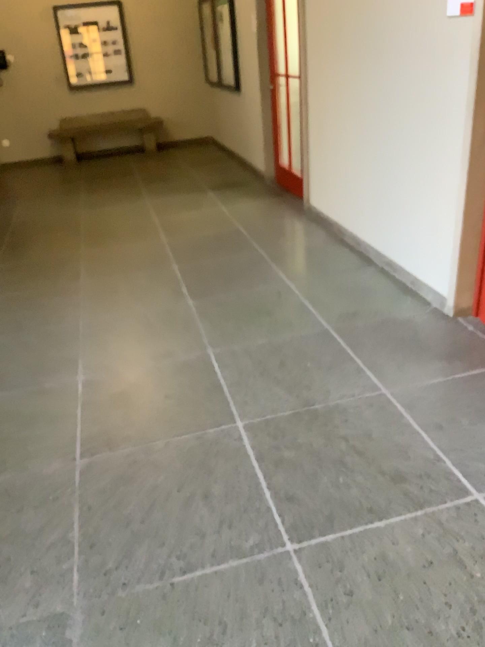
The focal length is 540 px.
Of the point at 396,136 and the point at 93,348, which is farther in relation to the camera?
the point at 396,136

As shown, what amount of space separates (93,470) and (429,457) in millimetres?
1330

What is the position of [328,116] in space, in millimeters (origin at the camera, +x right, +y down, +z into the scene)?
(695, -1598, 4340)

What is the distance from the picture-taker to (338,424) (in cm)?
233

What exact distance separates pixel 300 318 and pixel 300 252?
3.56ft

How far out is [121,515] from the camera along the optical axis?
6.48ft

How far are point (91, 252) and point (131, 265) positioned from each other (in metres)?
0.56

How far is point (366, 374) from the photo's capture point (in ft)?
8.69

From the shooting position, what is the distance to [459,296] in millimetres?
2986

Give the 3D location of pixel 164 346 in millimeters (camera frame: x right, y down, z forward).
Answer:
(-437, 168, 3074)

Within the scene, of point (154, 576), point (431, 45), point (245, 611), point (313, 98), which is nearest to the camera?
point (245, 611)

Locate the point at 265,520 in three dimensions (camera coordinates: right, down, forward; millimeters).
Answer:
(83, 712, 1895)

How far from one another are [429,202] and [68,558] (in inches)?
99.7

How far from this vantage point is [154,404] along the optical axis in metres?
2.57

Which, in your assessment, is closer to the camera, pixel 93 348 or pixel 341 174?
pixel 93 348

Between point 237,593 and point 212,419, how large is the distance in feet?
2.89

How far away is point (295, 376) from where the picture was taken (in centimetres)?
269

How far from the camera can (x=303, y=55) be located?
4672 millimetres

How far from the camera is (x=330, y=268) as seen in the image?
3883 mm

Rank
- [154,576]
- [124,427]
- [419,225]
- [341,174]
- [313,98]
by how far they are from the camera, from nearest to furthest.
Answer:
[154,576], [124,427], [419,225], [341,174], [313,98]

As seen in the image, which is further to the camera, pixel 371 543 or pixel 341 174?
pixel 341 174

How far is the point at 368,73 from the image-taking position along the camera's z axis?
3.52m

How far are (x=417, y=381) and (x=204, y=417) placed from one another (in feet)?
3.30
